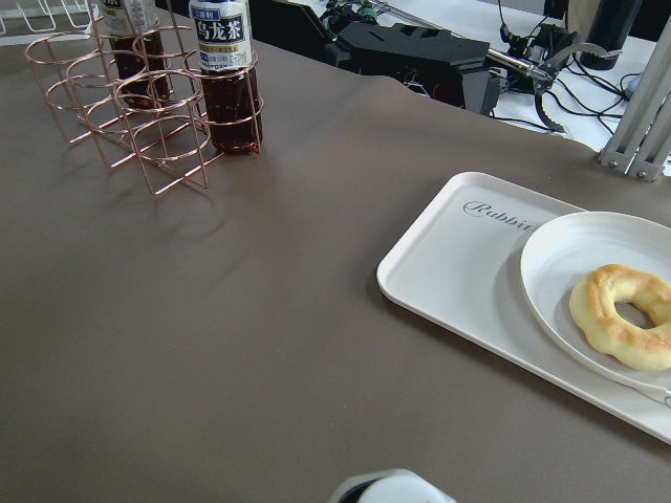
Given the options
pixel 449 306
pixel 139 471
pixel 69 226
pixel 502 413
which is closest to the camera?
pixel 139 471

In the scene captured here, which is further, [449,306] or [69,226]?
[69,226]

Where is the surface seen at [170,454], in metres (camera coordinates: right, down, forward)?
(-0.123, 0.151, 0.358)

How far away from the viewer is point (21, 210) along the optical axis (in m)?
0.55

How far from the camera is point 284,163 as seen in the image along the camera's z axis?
60.2cm

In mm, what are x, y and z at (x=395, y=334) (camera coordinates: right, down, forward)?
(52, 75, 429)

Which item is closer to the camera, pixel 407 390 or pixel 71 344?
pixel 407 390

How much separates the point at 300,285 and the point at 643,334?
29.5cm

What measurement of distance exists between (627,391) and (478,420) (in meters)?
0.13

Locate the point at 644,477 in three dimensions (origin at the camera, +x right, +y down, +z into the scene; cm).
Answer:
(22.0, 16.3, 34.5)

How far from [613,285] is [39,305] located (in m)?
0.52

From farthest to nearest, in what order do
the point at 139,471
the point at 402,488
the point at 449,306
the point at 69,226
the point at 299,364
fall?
1. the point at 69,226
2. the point at 449,306
3. the point at 299,364
4. the point at 139,471
5. the point at 402,488

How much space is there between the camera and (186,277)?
476 mm

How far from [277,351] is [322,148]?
0.994 ft

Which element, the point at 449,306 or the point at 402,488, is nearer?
the point at 402,488

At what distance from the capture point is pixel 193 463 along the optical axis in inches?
13.92

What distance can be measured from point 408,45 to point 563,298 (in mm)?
503

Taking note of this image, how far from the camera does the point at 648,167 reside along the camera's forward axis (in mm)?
560

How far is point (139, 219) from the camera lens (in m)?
0.53

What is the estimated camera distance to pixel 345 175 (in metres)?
0.58

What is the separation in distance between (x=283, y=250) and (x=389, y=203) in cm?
13.6

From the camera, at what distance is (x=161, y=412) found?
38.1cm

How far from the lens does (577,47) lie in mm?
789
